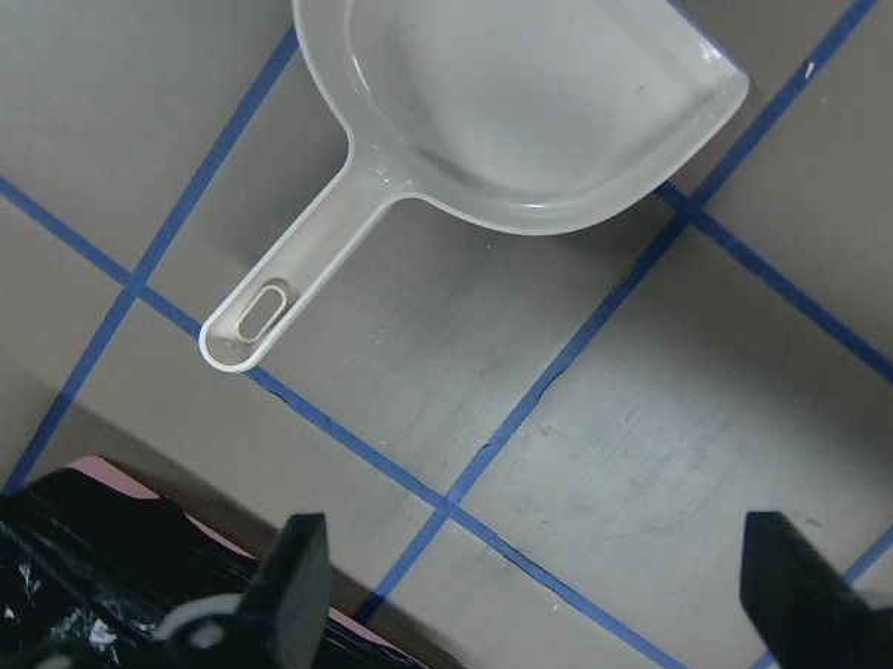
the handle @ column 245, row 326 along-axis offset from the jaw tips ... 17.4 cm
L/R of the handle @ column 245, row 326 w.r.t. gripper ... Left
